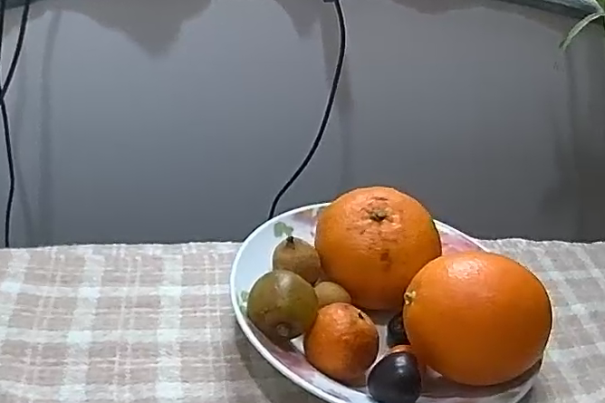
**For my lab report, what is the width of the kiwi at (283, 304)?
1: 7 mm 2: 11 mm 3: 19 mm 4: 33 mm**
4

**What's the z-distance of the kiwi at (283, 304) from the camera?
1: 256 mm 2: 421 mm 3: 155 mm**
1

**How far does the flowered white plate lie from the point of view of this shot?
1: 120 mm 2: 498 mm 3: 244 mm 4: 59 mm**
3

